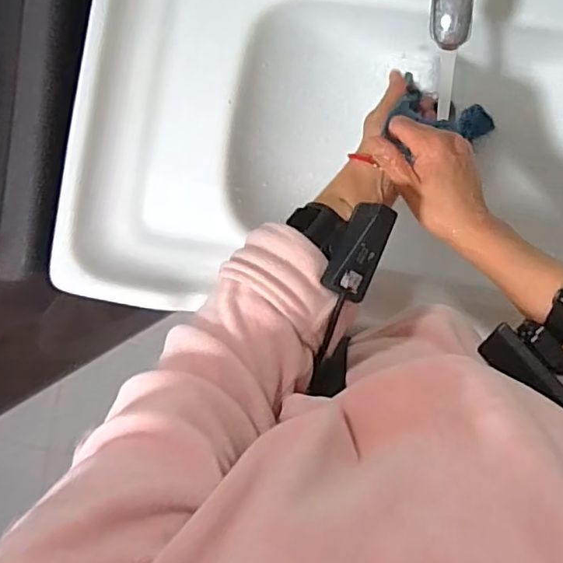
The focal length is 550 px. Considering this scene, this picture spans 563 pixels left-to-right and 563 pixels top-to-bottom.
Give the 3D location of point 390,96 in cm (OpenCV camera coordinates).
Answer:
(10.4, -17.9, 48.9)

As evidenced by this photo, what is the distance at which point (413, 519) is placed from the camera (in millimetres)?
277

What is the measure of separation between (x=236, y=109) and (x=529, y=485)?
0.456 metres

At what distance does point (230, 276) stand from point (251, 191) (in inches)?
9.27

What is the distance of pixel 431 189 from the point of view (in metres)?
0.422

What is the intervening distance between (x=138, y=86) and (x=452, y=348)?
41.7 centimetres

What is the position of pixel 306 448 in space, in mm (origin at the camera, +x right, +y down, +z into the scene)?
(18, 83, 324)

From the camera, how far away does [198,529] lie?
284 millimetres

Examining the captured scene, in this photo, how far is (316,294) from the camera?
1.313 ft

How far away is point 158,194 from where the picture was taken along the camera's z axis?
2.076 ft

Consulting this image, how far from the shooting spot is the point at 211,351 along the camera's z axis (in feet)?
1.246

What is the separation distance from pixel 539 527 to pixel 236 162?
1.495 feet

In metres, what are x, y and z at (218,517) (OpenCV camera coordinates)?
(-0.024, 0.101, 0.293)

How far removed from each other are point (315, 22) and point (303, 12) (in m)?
0.019

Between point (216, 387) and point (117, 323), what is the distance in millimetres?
527

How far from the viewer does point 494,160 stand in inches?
24.96

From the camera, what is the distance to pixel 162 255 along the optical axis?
64.9 centimetres

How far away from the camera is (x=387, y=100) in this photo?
1.600ft
